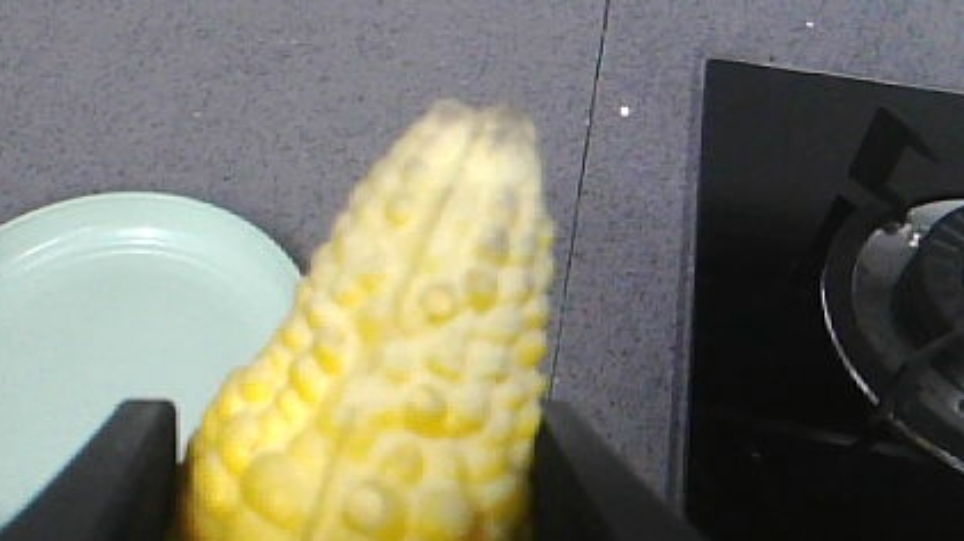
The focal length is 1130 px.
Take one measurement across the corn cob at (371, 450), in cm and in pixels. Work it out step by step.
Physical size ≈ 3.2 cm
Endpoints: (197, 435), (527, 464)
Apparent size = √((527 - 197)² + (464 - 435)²) = 331 px
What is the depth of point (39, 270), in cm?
56.3
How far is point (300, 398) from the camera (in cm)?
10.4
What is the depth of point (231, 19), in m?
0.71
